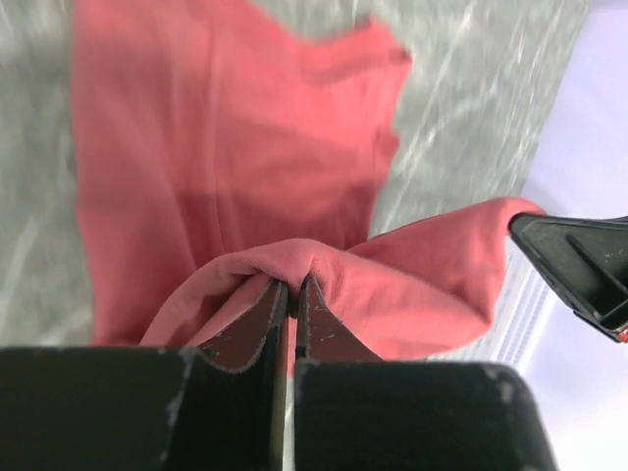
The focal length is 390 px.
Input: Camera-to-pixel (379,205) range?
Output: The camera is 39.0 cm from pixel (379,205).
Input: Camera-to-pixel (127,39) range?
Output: The camera is 18.6 cm from pixel (127,39).
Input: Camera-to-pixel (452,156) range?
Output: The camera is 46.2 cm from pixel (452,156).
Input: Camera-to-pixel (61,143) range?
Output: The camera is 18.5 cm from pixel (61,143).
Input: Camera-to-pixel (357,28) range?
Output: The camera is 28.9 cm from pixel (357,28).
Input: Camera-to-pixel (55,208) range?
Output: The camera is 19.3 cm from pixel (55,208).
